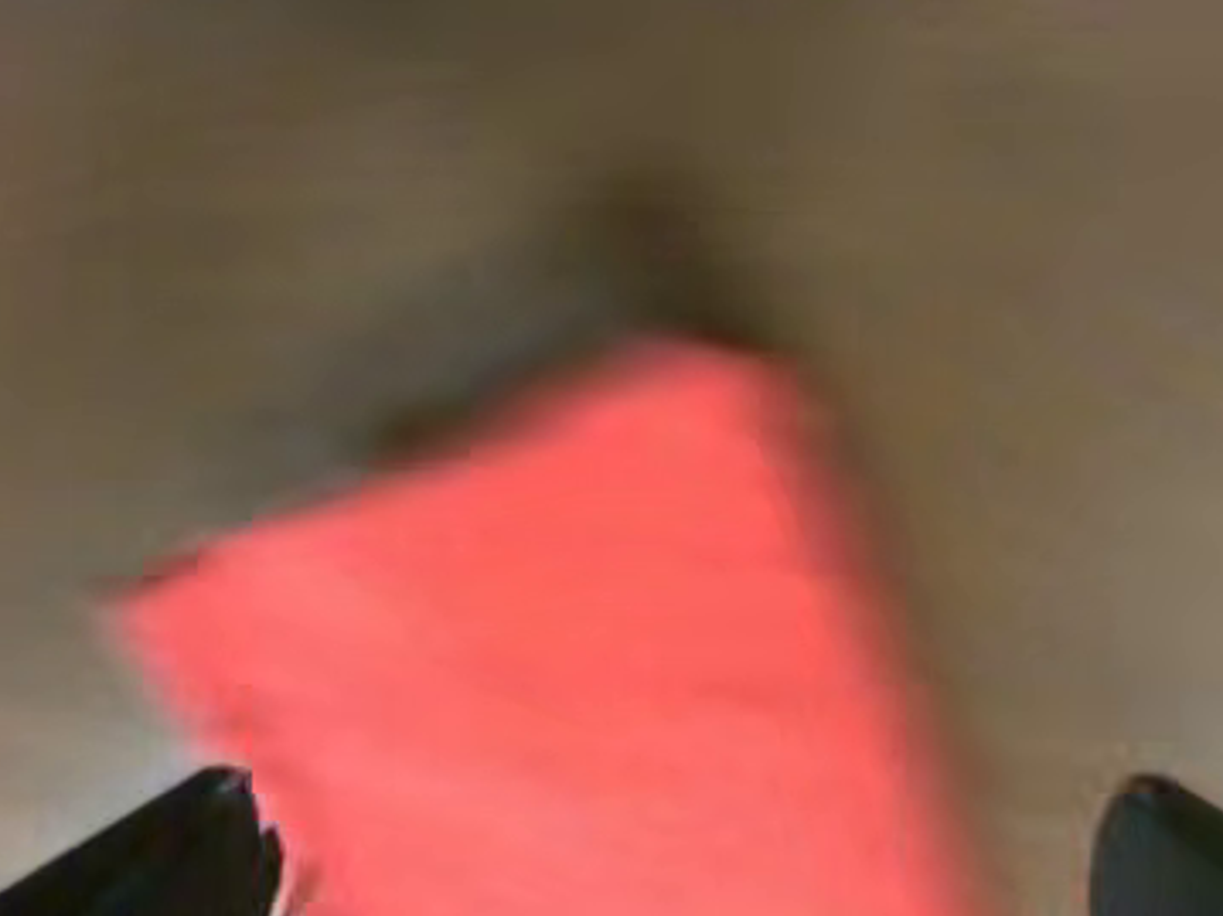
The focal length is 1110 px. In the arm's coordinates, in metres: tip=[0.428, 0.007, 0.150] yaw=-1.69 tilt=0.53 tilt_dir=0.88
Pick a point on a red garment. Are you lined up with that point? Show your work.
Red garment: pixel (526, 662)
Going straight down, the gripper lands at: (1015, 484)
Offset right in the image ≈ -0.124 m
Offset up in the image ≈ -0.059 m
Image right, in the arm's axes = (cos(yaw), sin(yaw)) = (cos(-1.69), sin(-1.69)) = (-0.119, -0.993)
Image up, in the arm's axes = (-sin(yaw), cos(yaw)) = (0.993, -0.119)
Move = offset right × image right + offset up × image up = -0.124 × (-0.119, -0.993) + (-0.059) × (0.993, -0.119) = (-0.044, 0.130) m
Goal = tip + move = (0.428, 0.007) + (-0.044, 0.130) = (0.384, 0.137) m
Distance to move = √((-0.044)² + 0.130²) = 0.137 m
Lined up (within 0.02 m)? 0.137 ≥ 0.02, so no
